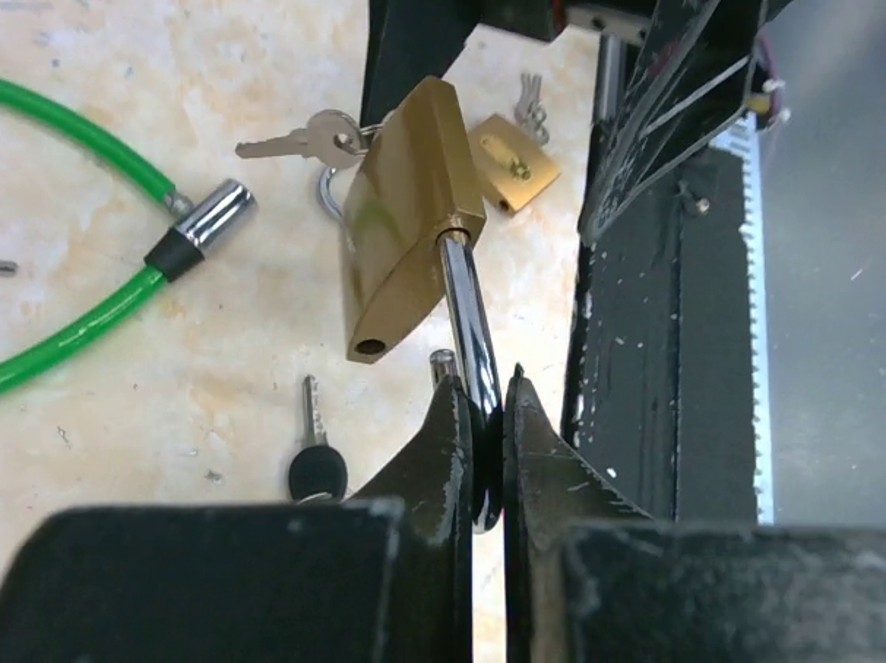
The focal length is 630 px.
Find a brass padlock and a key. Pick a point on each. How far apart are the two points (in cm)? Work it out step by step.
Brass padlock: at (415, 196), depth ≈ 15.9 cm
Key: at (316, 469), depth ≈ 29.3 cm
Gap across the image ≈ 12.0 cm
Depth gap = 29.3 - 15.9 = 13.4 cm
Distance = √(gap across the image² + depth gap²) = √(12.0² + 13.4²) = 18.0 cm
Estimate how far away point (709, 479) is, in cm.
35.8
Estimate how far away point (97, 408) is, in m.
0.278
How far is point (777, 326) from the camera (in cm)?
41.5
